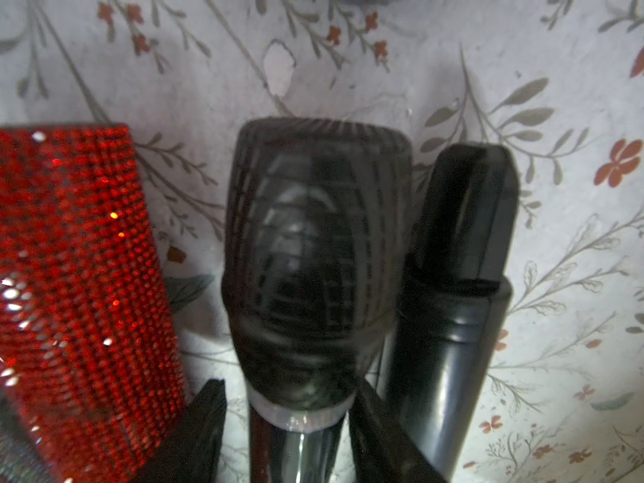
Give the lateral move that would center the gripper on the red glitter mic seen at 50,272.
Should be 52 millimeters to the left.
